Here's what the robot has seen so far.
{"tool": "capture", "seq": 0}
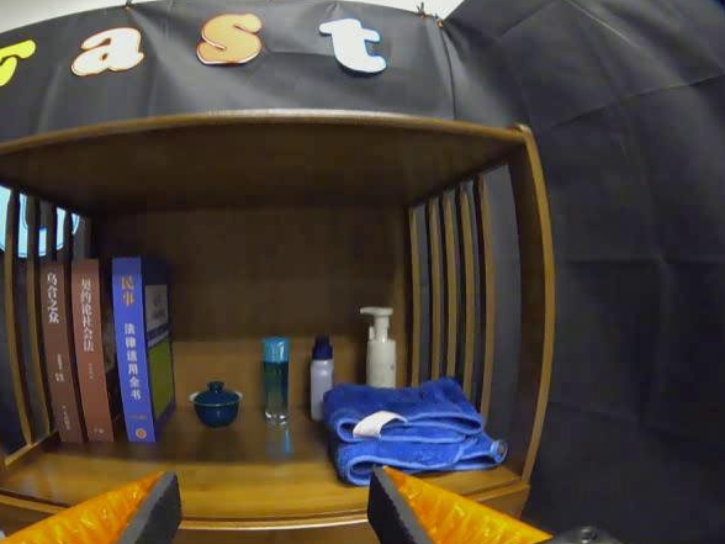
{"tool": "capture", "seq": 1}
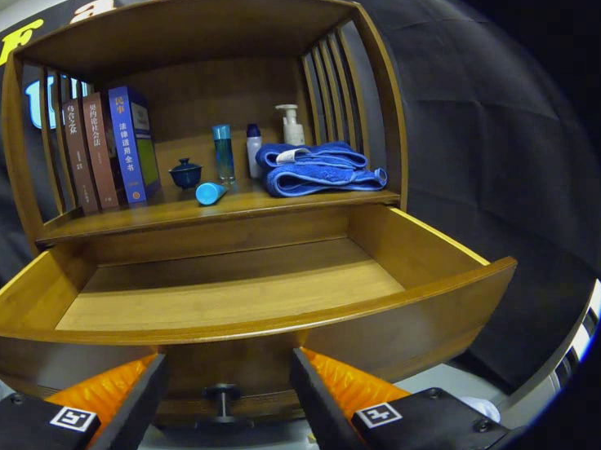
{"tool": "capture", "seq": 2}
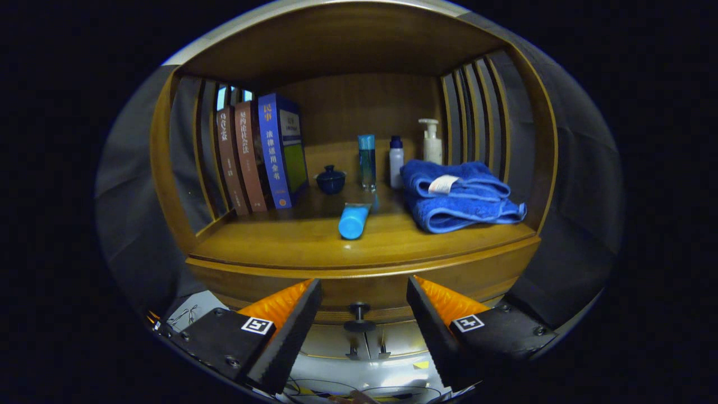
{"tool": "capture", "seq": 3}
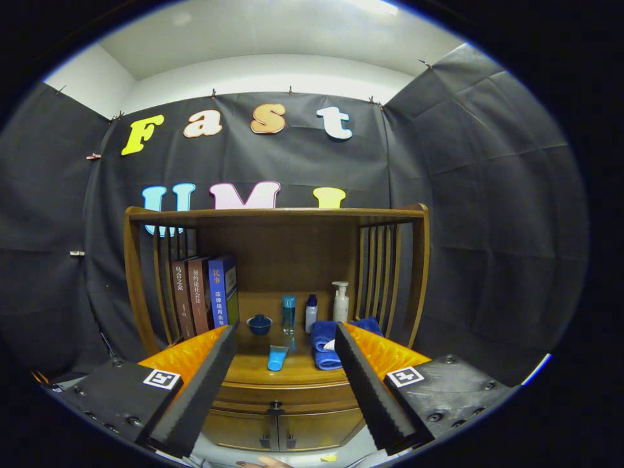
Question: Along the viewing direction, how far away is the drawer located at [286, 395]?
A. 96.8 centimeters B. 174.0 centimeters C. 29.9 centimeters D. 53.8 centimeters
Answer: C

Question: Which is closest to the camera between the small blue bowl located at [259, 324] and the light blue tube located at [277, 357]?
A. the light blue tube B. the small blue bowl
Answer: A

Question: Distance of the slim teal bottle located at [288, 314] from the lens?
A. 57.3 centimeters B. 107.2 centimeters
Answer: A

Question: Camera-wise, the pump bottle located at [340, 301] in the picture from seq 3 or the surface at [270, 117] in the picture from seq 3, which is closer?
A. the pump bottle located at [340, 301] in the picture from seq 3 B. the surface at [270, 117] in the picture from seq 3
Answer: A

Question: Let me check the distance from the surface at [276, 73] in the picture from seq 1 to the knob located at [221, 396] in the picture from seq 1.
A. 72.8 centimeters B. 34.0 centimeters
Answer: A

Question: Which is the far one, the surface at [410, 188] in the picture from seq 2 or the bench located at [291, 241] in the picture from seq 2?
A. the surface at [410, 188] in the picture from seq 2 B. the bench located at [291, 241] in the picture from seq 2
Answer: A

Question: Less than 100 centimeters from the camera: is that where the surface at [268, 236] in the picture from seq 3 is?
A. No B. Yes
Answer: B

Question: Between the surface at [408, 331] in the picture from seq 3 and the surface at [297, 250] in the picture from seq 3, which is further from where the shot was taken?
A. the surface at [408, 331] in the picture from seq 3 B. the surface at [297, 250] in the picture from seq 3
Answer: B

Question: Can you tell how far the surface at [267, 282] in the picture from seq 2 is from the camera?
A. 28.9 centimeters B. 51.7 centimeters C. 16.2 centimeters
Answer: C

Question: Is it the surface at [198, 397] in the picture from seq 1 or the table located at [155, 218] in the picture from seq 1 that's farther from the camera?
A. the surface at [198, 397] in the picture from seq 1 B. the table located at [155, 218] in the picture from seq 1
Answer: B

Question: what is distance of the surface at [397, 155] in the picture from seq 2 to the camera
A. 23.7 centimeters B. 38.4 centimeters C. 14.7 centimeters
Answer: B

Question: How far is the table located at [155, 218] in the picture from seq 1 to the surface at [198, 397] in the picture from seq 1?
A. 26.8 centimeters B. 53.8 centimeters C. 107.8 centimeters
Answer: A

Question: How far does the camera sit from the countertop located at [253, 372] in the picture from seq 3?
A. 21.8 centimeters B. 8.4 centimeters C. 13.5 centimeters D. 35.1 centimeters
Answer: D

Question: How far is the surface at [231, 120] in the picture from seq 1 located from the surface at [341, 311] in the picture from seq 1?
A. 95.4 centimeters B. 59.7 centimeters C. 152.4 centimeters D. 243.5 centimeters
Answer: B

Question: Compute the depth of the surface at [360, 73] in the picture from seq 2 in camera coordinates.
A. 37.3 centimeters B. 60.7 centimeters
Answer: A

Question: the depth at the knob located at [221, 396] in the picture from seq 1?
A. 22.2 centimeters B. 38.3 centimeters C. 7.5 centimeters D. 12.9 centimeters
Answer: D

